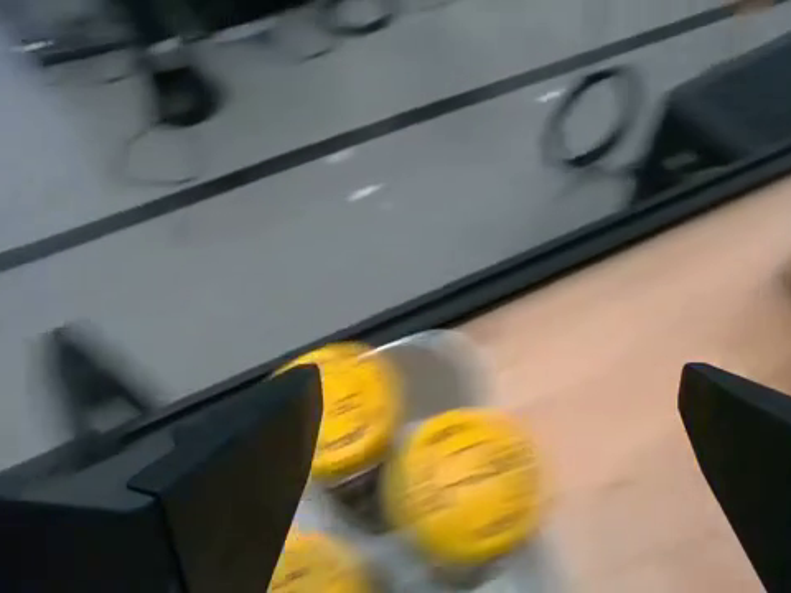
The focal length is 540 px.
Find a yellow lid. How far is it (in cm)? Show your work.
Location: (463, 471)
Endpoints: (414, 434), (525, 540)
Apparent span = √((525 − 414)² + (540 − 434)²) = 153 px
True span ≈ 4.9 cm
Depth = focal length × true span ÷ apparent span = 540 × 4.9 ÷ 153 = 17.3 cm
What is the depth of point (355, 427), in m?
0.184
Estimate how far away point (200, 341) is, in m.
1.259
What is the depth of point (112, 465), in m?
0.066
